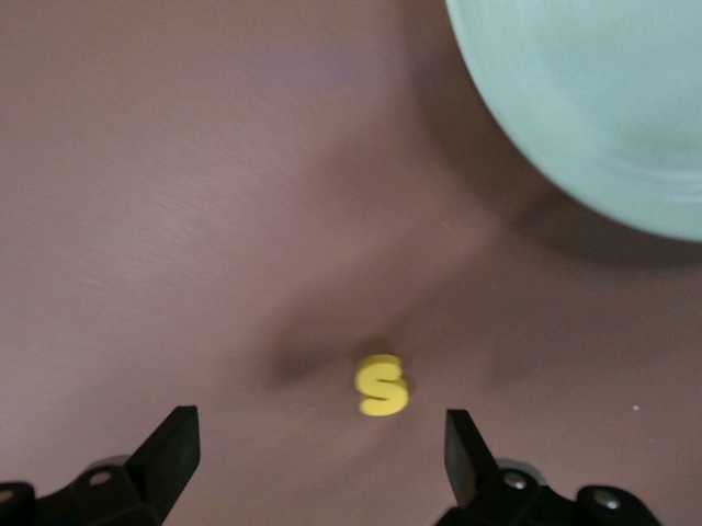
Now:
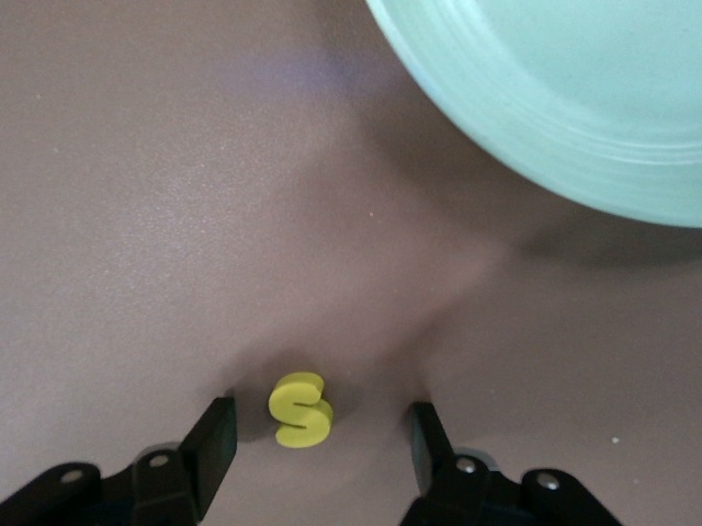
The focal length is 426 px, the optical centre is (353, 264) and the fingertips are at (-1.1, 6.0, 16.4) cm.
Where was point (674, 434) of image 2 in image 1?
[683, 403]
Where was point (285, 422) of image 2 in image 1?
[369, 395]
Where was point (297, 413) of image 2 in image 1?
[380, 388]
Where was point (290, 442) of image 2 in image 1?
[371, 411]
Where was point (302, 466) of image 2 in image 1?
[380, 433]
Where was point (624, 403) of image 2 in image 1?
[644, 378]
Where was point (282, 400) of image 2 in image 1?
[367, 377]
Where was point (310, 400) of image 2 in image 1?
[390, 377]
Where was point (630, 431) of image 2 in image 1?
[647, 402]
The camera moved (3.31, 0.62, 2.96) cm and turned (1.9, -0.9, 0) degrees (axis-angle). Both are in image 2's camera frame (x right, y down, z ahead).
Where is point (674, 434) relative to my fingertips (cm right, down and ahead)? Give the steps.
In image 1: (683, 403)
Lens distortion: small, but the point shifts too little to triangulate reliably
Depth: about 14.7 cm
Right of the camera = (x - centre x) * depth / focal length = (674 - 353) * 14.7 / 426 = 11.1 cm
Down from the camera = (y - centre y) * depth / focal length = (434 - 264) * 14.7 / 426 = 5.9 cm
From the fingertips = (right, down, depth) - fingertips = (11.1, 5.9, 14.7) - (-1.1, 6.0, 16.4) = (12.2, -0.1, -1.7) cm
Is that point where the fingertips would close? no
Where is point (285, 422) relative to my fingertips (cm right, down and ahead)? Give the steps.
In image 1: (369, 395)
Lens distortion: small
Without the rotation = (369, 395) rotated by (-1.9, 0.9, 0) degrees = (376, 411)
Shift in x = 376 - 285 = 91 px
Pixels from centre = 376 - 353 = 23 px
Depth = (focal length * move right - pixels from centre * move ahead) / shift = (426 * 3.31 - 23 * 2.96) / 91 = (1410.06 - 68.08) / 91 = 1341.98 / 91 = 14.7 cm
Right of the camera = (x - centre x) * depth / focal length = (285 - 353) * 14.7 / 426 = -2.3 cm
Down from the camera = (y - centre y) * depth / focal length = (422 - 264) * 14.7 / 426 = 5.5 cm
From the fingertips = (right, down, depth) - fingertips = (-2.3, 5.5, 14.7) - (-1.1, 6.0, 16.4) = (-1.2, -0.5, -1.7) cm
Is that point where the fingertips would close? yes
